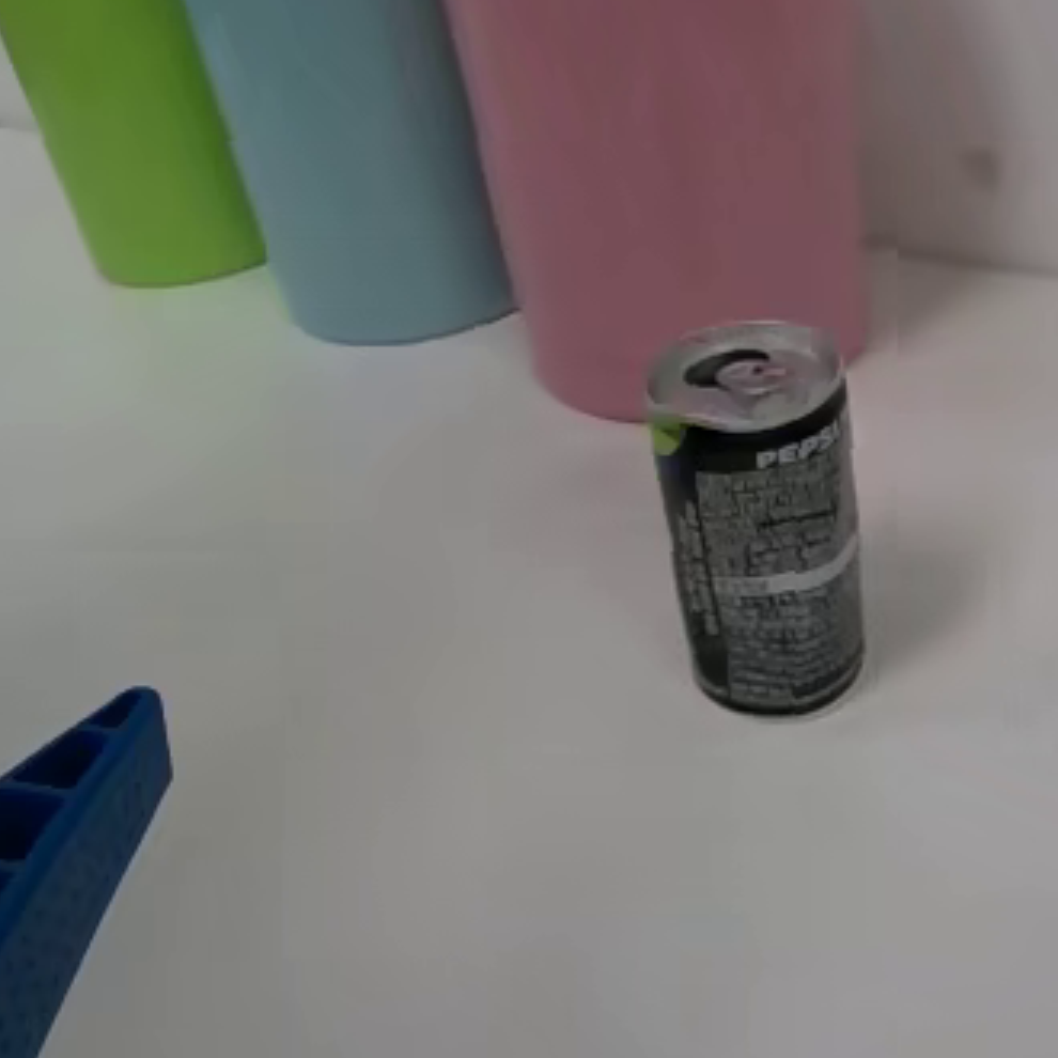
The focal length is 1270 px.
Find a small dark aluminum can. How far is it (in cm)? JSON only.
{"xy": [761, 524], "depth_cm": 32.6}
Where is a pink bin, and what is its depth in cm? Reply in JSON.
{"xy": [668, 72], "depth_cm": 43.0}
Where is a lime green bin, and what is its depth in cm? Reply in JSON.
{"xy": [107, 84], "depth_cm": 64.0}
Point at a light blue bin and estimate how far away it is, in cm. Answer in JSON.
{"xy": [344, 65], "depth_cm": 53.1}
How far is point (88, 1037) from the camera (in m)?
0.299
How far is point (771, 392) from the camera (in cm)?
32.1
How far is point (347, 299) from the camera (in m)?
0.591
